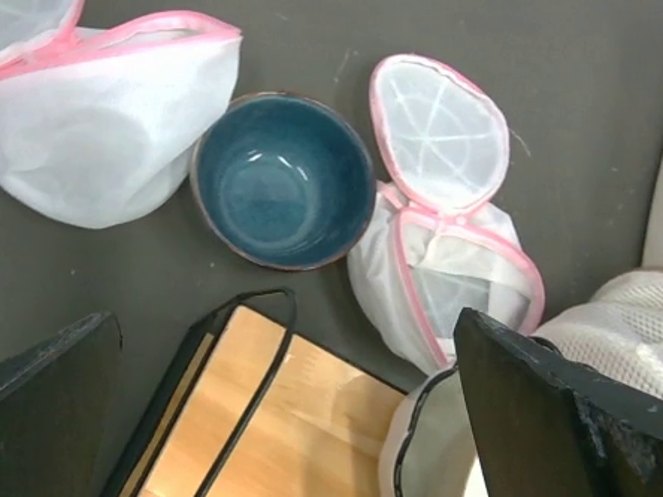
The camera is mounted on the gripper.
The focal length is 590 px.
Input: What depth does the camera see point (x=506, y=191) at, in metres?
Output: The camera is 0.584 m from point (x=506, y=191).
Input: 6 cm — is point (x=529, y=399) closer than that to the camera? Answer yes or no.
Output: No
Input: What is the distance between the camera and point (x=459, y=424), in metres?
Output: 0.251 m from the camera.
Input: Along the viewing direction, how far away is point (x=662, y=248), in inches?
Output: I'd estimate 23.4 in.
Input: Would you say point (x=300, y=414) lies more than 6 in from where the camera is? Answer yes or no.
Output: Yes
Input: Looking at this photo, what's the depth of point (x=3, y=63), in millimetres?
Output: Around 412 mm.
